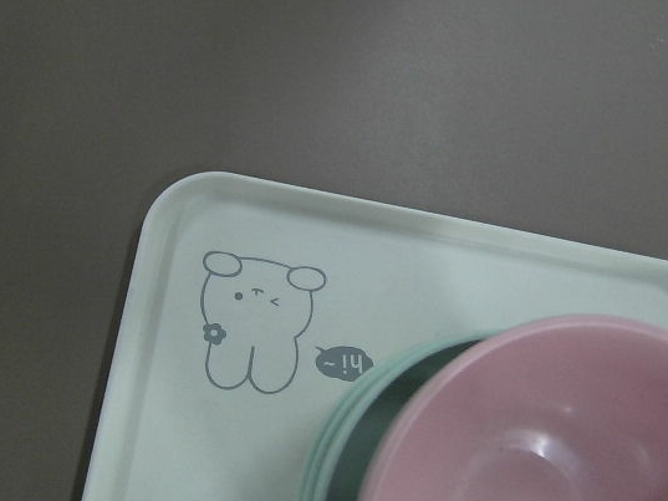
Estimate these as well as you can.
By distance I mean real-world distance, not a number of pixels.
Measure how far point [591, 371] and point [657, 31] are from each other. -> about 28.8 cm
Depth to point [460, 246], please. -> about 30.8 cm
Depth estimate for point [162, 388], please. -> about 25.4 cm
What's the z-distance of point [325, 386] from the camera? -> about 27.2 cm
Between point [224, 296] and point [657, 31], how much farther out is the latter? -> about 11.4 cm
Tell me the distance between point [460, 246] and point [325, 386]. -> about 10.3 cm
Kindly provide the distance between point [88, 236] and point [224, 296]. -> about 6.8 cm
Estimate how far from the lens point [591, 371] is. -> about 20.1 cm
